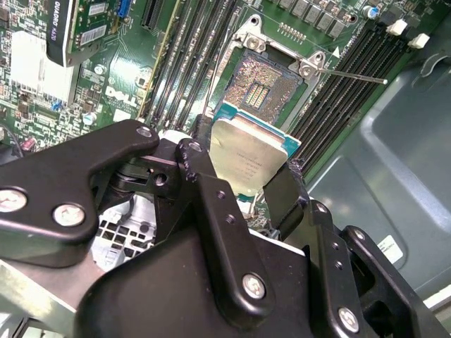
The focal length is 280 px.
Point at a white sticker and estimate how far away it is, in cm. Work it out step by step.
Location: (389, 246)
Edges: (383, 239), (398, 258)
Apparent size = √((398 - 383)² + (258 - 239)²) = 24 px
Actual size ≈ 1.5 cm
Distance from the camera = focal length × actual size / apparent size = 280 × 1.5 / 24 = 17.5 cm
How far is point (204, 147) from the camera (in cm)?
12.0
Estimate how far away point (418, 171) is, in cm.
17.4
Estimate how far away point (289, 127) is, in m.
0.242
